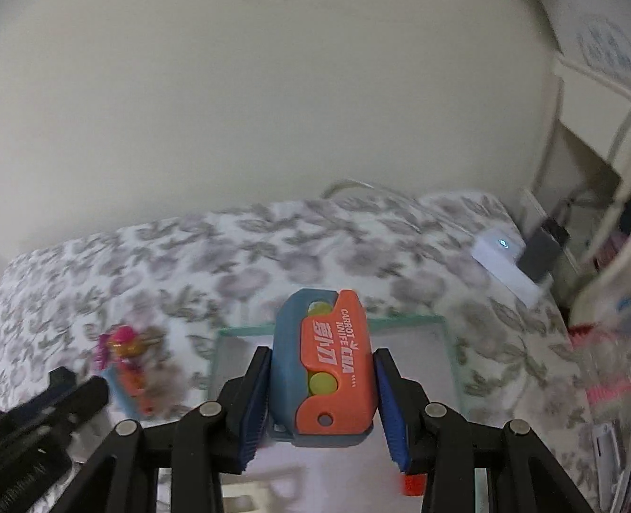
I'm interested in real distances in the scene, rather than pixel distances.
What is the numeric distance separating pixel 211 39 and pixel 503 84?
434 mm

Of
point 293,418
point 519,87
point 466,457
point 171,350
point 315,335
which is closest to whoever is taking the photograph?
point 466,457

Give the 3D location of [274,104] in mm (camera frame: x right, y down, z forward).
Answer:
(-60, -222, 381)

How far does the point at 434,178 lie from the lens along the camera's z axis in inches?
18.02

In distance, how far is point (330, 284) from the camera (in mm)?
342

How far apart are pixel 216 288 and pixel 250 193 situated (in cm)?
19.7

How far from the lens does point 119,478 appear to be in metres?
0.040

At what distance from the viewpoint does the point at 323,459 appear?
209 mm

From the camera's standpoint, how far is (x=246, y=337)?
28.9 cm

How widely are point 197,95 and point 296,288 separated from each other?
0.319 meters

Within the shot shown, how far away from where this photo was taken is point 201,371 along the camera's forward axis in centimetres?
28.1

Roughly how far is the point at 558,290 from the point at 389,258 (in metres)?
0.308

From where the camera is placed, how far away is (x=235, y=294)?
34.7cm

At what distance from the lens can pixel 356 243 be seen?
1.257 feet

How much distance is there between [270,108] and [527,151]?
446 mm

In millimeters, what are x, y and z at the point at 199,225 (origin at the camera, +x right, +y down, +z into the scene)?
(-190, -53, 451)

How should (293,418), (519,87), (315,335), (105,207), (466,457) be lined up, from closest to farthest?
(466,457) < (293,418) < (315,335) < (519,87) < (105,207)

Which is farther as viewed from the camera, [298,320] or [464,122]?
[464,122]

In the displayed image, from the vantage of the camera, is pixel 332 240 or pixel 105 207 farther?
pixel 105 207

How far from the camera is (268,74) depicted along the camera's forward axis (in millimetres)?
348

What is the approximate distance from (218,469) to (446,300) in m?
0.307

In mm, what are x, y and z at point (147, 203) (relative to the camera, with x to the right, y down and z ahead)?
(-321, -107, 487)
